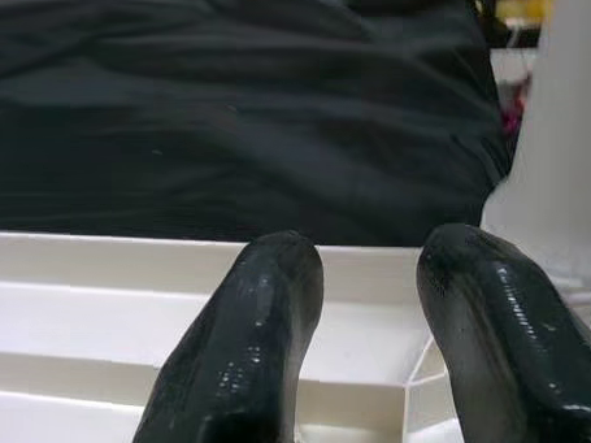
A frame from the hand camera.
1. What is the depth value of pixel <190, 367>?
~6.3 centimetres.
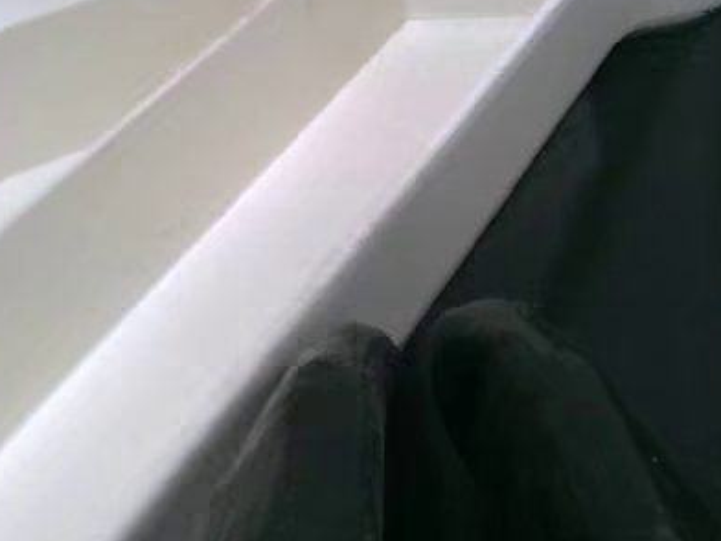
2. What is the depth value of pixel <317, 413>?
~6.9 centimetres.
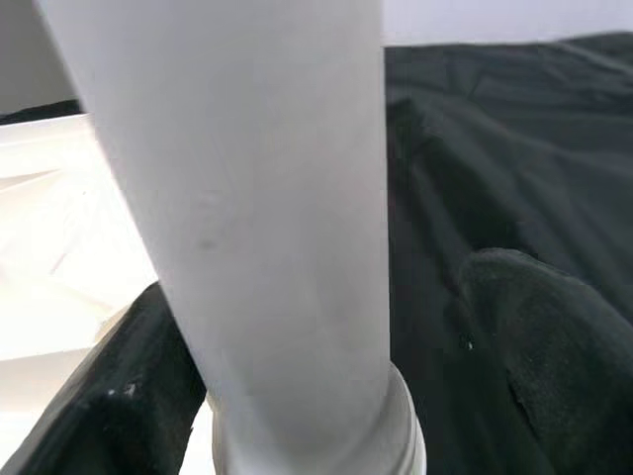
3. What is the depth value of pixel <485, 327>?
~8.9 centimetres.
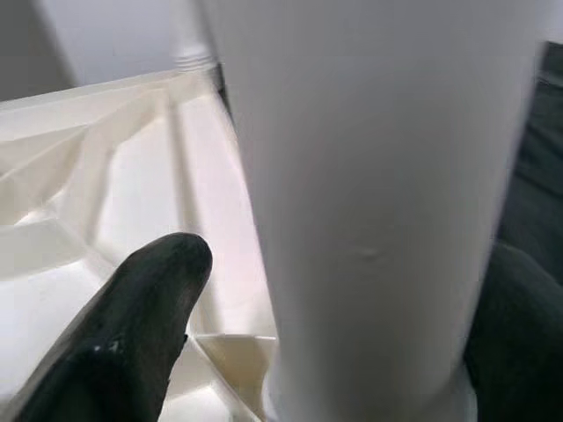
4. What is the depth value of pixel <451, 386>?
~6.2 centimetres.
